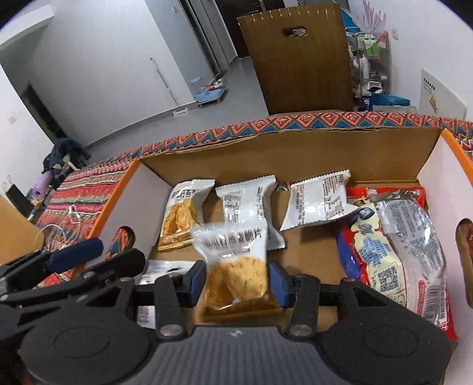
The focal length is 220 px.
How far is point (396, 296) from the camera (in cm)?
10.2
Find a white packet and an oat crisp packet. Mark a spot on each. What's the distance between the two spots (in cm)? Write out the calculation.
White packet: at (317, 201), depth: about 17.6 cm
Oat crisp packet: at (183, 214), depth: about 22.8 cm
Offset across the image: about 12.5 cm
Depth offset = 22.8 - 17.6 = 5.2 cm
Straight-line distance = sqrt(offset across the image^2 + depth offset^2) = sqrt(12.5^2 + 5.2^2) = 13.5 cm
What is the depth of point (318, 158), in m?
0.188
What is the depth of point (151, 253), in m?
0.229
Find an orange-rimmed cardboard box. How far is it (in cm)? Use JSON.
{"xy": [398, 157], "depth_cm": 15.9}
